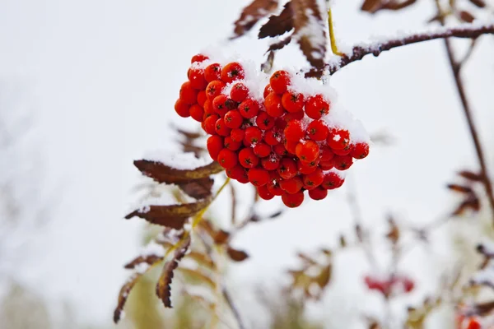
the serrated leaf located at (174, 173) length estimate (millimeters) ... 42
closer: the leaf with snow located at (170, 213) or the bunch of red berry located at (268, 130) ... bunch of red berry
the leaf with snow located at (170, 213) size along longest axis (millimeters) ... 41
measured depth of the serrated leaf located at (174, 173) (millimeters) ... 274
